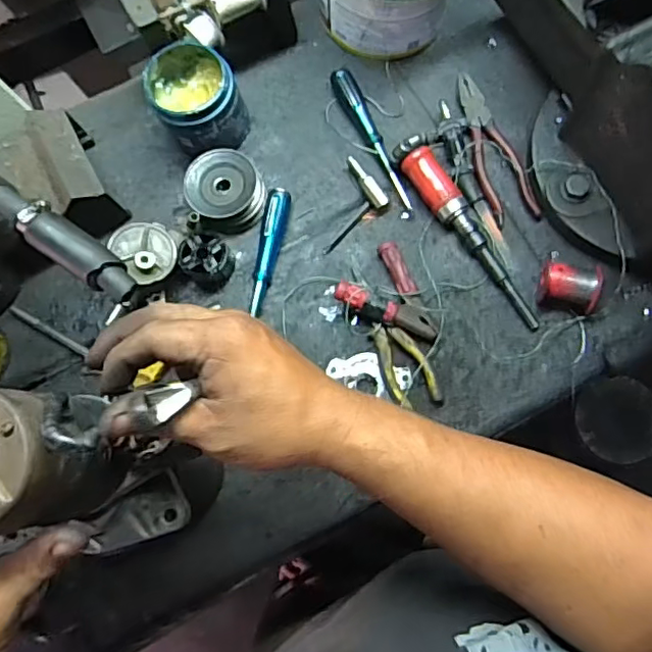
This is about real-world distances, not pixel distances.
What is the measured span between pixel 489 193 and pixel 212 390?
442 mm

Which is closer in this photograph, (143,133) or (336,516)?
(336,516)

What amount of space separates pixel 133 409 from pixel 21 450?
68 mm

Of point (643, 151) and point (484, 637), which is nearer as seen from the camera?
point (484, 637)

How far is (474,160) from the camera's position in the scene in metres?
0.648

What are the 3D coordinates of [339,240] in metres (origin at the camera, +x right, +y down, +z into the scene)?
(0.018, -0.101, 0.664)

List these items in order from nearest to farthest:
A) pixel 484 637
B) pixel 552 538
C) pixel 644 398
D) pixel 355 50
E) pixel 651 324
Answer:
1. pixel 552 538
2. pixel 484 637
3. pixel 651 324
4. pixel 355 50
5. pixel 644 398

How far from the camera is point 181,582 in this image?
59.9 centimetres

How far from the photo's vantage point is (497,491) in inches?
13.26

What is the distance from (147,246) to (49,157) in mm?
135

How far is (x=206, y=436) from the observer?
32.9 cm

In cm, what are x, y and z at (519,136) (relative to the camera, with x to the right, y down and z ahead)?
(23.1, -22.6, 66.2)

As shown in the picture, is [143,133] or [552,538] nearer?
[552,538]

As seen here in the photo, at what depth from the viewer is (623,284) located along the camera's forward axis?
610mm

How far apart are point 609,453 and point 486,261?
94.3 cm

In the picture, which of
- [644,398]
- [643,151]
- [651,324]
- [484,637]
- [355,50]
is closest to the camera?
[484,637]

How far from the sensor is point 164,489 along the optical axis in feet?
1.639

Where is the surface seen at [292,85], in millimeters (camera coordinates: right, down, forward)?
(-38, -296, 700)

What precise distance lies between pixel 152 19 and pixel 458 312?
435 millimetres

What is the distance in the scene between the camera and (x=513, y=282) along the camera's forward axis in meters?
0.621

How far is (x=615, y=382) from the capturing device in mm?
1331

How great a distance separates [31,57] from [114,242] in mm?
746

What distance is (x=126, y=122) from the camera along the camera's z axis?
714 millimetres
